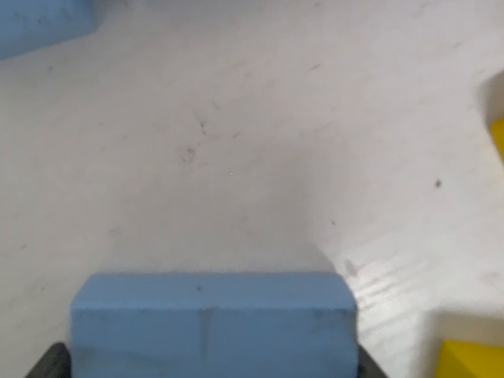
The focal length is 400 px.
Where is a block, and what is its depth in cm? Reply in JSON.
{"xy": [222, 353], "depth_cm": 8.2}
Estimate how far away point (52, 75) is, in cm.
9.4
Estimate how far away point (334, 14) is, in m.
0.09
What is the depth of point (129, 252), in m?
0.10
